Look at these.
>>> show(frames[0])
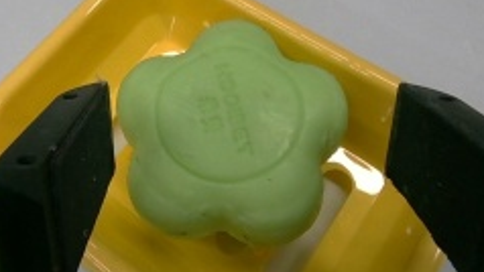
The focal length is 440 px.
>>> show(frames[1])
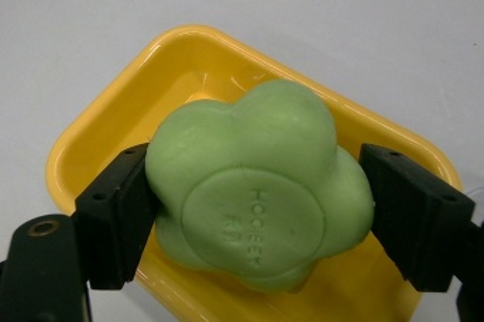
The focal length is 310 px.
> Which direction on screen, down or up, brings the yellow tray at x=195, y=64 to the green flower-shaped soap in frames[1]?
down
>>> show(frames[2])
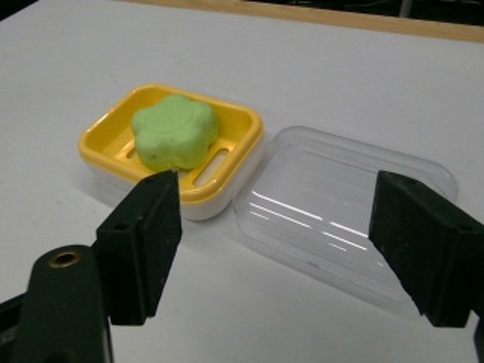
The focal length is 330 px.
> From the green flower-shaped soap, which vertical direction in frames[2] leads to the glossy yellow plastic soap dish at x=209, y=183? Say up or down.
down
